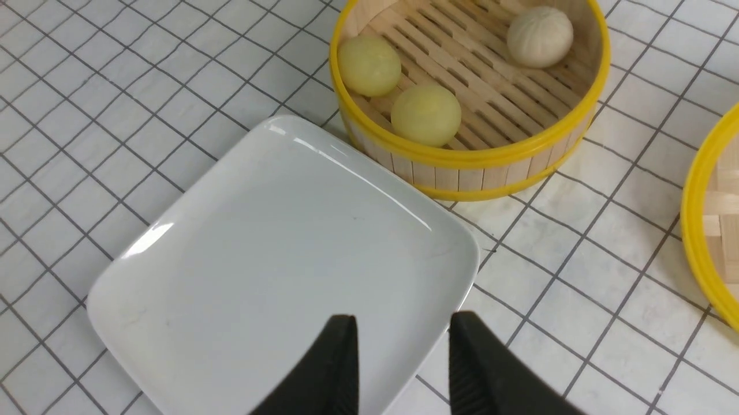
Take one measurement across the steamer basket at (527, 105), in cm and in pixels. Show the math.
Real size ≈ 19.3 cm
Edge pixels: (339, 100), (596, 100)
Apparent size = 596 − 339 = 257 px
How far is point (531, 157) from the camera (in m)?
0.387
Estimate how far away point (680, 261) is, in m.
0.387
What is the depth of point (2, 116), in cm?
54.5
